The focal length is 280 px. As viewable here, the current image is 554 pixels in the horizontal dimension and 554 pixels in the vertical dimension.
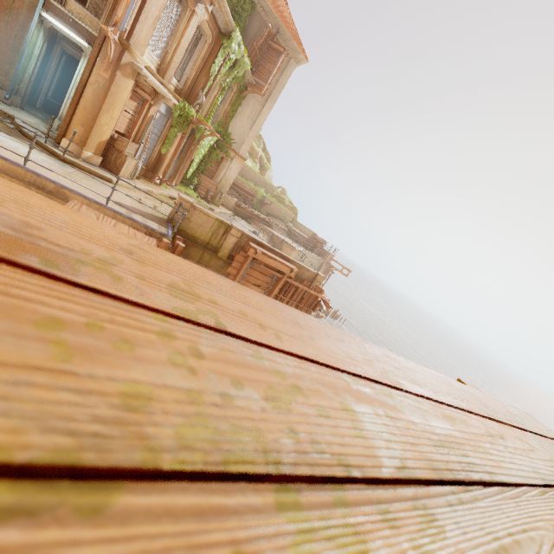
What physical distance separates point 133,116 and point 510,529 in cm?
1627

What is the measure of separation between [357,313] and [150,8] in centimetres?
6584

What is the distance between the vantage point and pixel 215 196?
22688mm

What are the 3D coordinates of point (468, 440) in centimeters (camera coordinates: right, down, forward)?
(37, 31, 53)

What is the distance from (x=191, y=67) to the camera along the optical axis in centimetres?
1432

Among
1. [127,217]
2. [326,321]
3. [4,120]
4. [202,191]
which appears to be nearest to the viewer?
[127,217]

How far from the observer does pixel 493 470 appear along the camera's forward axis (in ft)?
1.54

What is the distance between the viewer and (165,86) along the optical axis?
12.9m

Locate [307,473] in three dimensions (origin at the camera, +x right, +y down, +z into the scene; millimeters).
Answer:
(25, 162, 228)

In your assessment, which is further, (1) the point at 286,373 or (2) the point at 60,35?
(2) the point at 60,35

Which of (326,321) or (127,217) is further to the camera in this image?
(326,321)

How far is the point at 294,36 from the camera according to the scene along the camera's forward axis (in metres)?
19.6

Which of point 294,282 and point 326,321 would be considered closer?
point 294,282

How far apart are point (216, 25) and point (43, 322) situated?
1863cm

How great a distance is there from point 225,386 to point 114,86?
13.7 metres

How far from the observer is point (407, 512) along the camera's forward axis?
26 centimetres

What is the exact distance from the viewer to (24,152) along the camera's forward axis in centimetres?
846

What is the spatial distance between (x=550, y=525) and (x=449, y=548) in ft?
1.07

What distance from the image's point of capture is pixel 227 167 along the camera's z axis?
72.5 ft

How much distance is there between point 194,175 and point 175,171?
223 centimetres

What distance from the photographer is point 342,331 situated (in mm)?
691

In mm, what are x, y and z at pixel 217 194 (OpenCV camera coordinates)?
(-4833, -6738, 22578)

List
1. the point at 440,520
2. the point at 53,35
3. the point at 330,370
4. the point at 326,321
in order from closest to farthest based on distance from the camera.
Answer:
the point at 440,520, the point at 330,370, the point at 53,35, the point at 326,321
